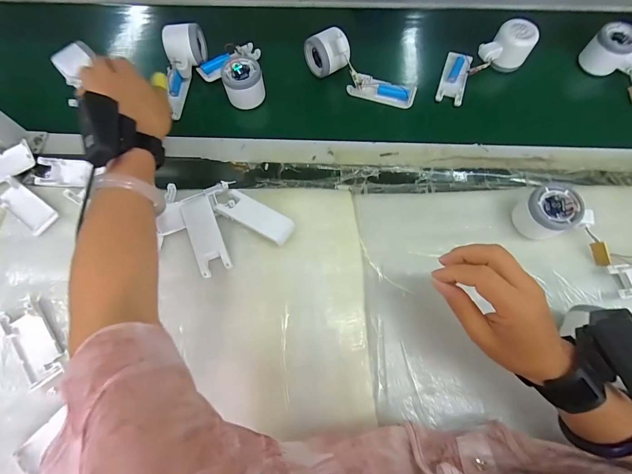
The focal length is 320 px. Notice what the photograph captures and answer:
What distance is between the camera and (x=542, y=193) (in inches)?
15.21

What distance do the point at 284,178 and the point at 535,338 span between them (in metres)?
0.34

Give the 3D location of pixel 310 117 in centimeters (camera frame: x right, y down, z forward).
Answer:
(-1.0, -23.2, 62.0)

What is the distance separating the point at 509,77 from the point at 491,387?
0.51m

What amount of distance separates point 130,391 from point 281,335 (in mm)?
192

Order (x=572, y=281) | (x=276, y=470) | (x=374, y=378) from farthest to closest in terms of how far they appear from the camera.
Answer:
(x=572, y=281) > (x=374, y=378) > (x=276, y=470)

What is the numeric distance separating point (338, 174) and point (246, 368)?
281mm

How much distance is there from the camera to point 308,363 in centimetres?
36.5

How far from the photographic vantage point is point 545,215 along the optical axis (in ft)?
1.23

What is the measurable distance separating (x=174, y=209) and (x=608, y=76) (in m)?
0.70

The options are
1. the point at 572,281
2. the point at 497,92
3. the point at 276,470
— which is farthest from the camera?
the point at 497,92

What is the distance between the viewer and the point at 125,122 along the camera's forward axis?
32.5 centimetres

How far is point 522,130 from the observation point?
62.0cm

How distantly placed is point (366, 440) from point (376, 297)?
0.17m

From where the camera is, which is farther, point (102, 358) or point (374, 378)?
point (374, 378)

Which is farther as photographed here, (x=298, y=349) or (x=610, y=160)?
(x=610, y=160)

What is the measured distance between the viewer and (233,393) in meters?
0.34

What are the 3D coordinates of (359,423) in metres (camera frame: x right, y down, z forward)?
(0.047, 0.200, 0.342)

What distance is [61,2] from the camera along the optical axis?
647 millimetres

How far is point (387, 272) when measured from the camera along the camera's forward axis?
1.333ft

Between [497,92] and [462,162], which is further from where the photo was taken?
[497,92]

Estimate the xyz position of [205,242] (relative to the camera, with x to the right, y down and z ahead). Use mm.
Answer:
(-139, 7, 402)

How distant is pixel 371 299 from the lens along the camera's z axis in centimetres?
39.1
